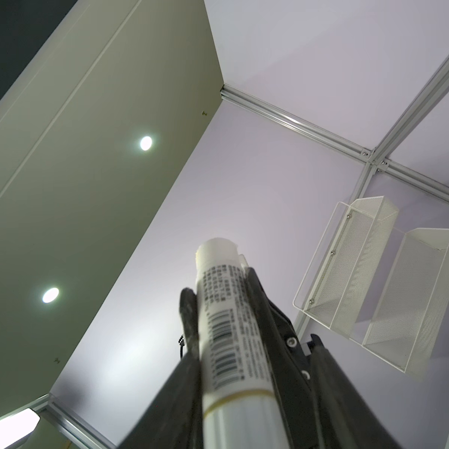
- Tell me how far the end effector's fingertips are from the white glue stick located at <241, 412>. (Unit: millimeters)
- Right now, the white glue stick located at <241, 412> is 23 millimeters from the gripper tips.
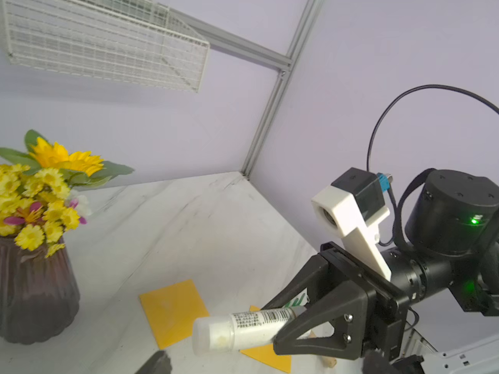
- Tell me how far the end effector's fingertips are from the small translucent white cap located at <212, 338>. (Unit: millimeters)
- Right now, the small translucent white cap located at <212, 338> is 103 millimeters from the gripper tips.
